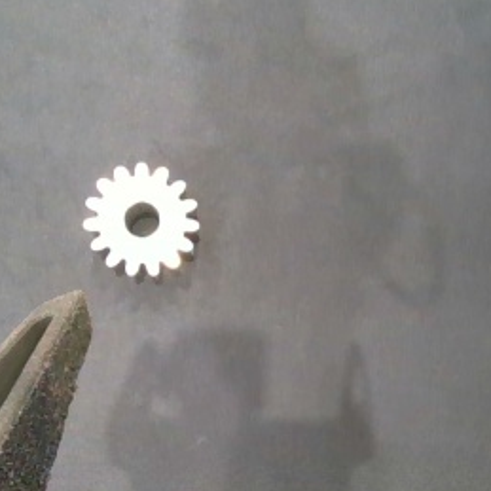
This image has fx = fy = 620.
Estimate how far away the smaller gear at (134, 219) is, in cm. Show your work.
Physical span ~ 4.8 cm
Endpoints: (86, 219), (196, 219)
Apparent span = 196 - 86 = 110 px
Distance = focal length * physical span / apparent span = 620 * 4.8 / 110 = 27.1 cm
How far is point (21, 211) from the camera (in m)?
0.295
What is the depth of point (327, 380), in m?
0.316
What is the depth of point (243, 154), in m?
0.307
